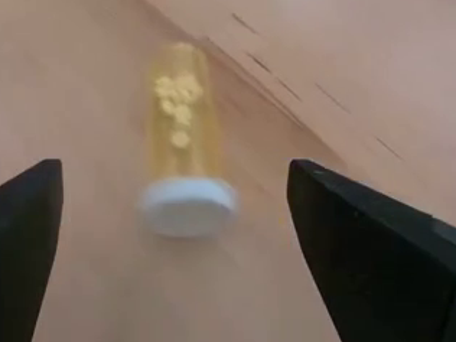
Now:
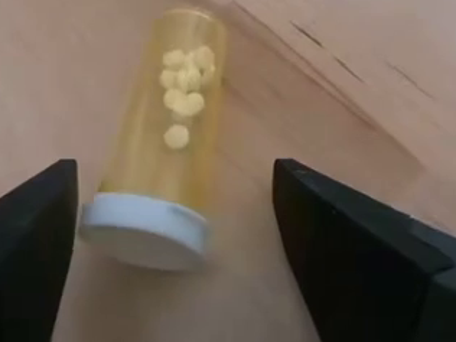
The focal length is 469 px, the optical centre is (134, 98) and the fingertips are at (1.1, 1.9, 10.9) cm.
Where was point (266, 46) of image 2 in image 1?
[228, 71]
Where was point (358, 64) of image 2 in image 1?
[296, 85]
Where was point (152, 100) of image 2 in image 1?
[155, 112]
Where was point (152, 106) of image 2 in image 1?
[156, 116]
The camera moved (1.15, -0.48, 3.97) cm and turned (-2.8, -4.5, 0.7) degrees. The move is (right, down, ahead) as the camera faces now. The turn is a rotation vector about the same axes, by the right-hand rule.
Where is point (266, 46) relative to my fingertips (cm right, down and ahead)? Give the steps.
In image 1: (228, 71)
Lens distortion: small
Corrected for the turn = (228, 71) rotated by (2.8, 4.5, -0.7) degrees = (267, 46)
Shift in x = 267 − 266 = 1 px, too small to triangulate
Depth by eye ≈ 13.6 cm
Right of the camera = (x − centre x) × depth / focal length = (266 − 134) × 13.6 / 469 = 3.8 cm
Down from the camera = (y − centre y) × depth / focal length = (46 − 98) × 13.6 / 469 = -1.5 cm
From the fingertips = (right, down, depth) − fingertips = (3.8, -1.5, 13.6) − (1.1, 1.9, 10.9) = (2.7, -3.4, 2.7) cm
Between the fingers? no
